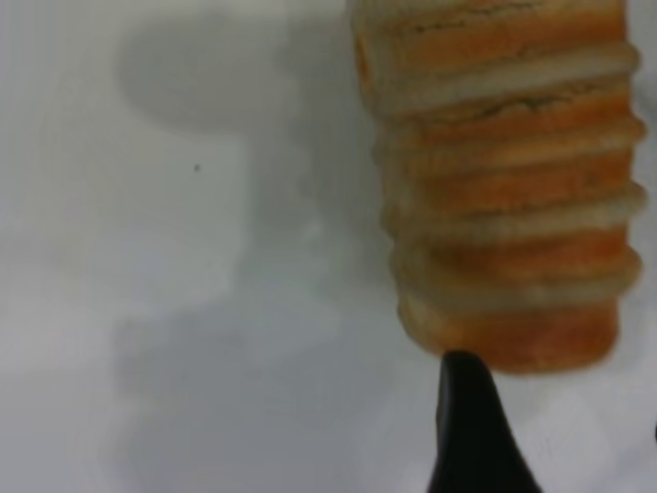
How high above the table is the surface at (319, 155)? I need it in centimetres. 0.0cm
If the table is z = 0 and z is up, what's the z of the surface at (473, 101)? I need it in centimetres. 4.4cm
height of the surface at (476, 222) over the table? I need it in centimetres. 4.5cm
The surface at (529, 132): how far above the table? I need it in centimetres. 4.5cm
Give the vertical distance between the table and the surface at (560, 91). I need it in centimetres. 4.5cm
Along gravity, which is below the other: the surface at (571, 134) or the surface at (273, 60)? The surface at (273, 60)
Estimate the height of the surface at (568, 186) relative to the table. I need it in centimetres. 4.5cm
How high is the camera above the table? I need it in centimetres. 17.9cm
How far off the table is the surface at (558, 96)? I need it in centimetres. 4.5cm
